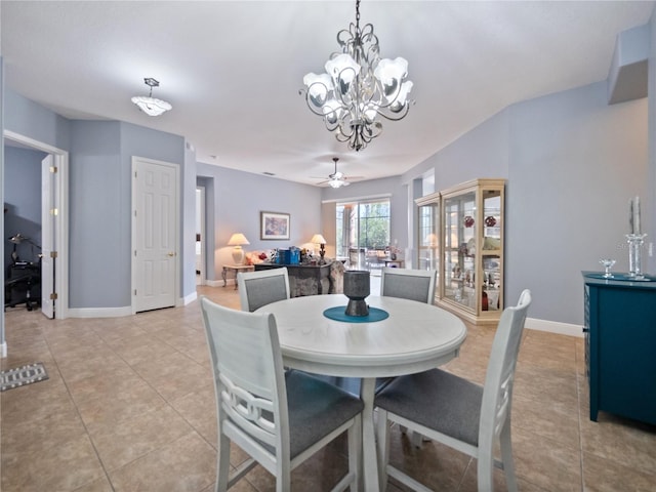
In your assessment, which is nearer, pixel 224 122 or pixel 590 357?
pixel 590 357

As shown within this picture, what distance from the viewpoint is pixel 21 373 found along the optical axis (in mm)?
2518

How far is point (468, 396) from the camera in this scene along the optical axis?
51.6 inches

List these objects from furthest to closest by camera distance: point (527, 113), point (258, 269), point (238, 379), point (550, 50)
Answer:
point (258, 269)
point (527, 113)
point (550, 50)
point (238, 379)

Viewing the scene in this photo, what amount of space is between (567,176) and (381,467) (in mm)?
3711

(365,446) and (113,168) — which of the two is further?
(113,168)

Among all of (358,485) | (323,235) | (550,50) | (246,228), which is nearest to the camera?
(358,485)

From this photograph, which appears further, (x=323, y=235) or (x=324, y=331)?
(x=323, y=235)

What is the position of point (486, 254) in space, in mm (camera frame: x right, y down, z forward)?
(2088, 115, 3918)

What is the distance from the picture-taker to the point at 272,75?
2.97 metres

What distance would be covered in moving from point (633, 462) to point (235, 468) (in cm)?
207

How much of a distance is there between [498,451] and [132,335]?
12.3 ft

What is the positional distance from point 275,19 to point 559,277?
391 cm

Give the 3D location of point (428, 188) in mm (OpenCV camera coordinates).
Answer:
(2502, -1435, 7363)

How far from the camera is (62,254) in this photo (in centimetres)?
409

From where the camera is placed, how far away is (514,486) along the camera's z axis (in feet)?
4.24

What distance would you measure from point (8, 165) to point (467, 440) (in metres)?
7.46

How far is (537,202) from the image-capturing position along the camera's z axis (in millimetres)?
3582

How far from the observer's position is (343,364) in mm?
1112

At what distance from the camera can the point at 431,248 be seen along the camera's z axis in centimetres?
536

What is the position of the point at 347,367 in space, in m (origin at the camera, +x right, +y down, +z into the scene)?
(0.08, 0.46, 1.13)

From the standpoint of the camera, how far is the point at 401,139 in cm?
492

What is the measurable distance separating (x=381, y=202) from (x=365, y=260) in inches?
68.8
